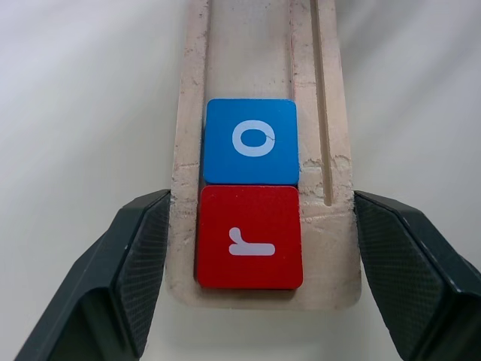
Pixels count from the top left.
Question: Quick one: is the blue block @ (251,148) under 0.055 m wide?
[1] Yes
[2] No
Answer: [1]

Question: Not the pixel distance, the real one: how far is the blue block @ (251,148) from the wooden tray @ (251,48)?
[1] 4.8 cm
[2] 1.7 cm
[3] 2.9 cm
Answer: [1]

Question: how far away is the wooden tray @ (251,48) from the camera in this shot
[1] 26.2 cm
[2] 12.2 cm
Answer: [2]

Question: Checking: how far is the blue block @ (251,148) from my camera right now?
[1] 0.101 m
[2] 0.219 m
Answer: [1]

